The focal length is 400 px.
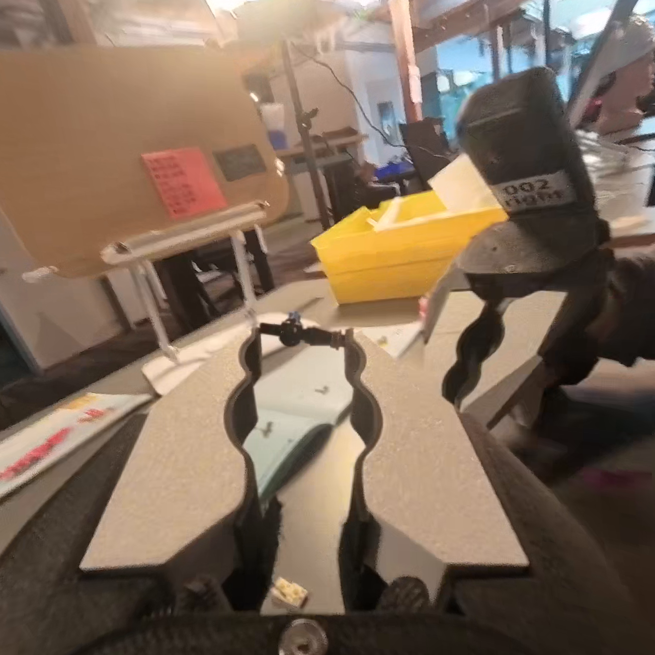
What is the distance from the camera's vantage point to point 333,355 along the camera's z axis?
1.459 feet

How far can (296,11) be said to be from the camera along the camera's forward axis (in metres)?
0.887

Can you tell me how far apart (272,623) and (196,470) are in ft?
0.115

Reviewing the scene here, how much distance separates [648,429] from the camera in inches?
9.23

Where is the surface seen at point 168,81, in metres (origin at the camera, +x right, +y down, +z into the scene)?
(-0.196, -0.292, 0.517)

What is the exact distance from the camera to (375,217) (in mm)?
750

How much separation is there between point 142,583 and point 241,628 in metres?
0.019

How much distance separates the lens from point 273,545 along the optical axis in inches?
8.24

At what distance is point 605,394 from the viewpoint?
10.79 inches

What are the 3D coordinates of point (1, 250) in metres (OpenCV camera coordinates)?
(-2.706, -0.607, 3.281)

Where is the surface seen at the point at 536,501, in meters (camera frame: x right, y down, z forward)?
(0.038, 0.033, 0.073)

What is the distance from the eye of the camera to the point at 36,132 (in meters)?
0.417

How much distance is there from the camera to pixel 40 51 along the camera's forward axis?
437 mm

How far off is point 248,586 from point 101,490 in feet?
0.507

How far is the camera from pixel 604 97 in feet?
6.120
